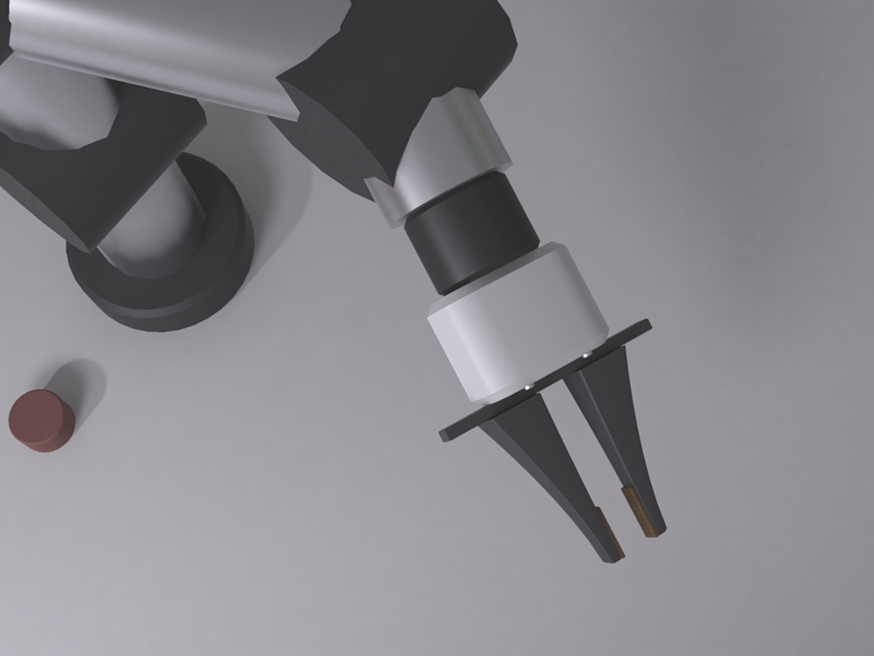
From this vantage point, how far off is pixel (413, 292)?

~33 in

Estimate, in the real 3D scene, the distance from the cylinder located at (41, 420) to pixel (13, 22).

~12 in

Depth order question: does pixel (181, 20) come after pixel (504, 552) going away from the camera?

no

Distance of the cylinder located at (41, 420) from the lens?

~31 in

Seen from the camera, which is farther off, pixel (13, 22) or pixel (371, 488)?

pixel (371, 488)

distance camera pixel (162, 192)

~29 in

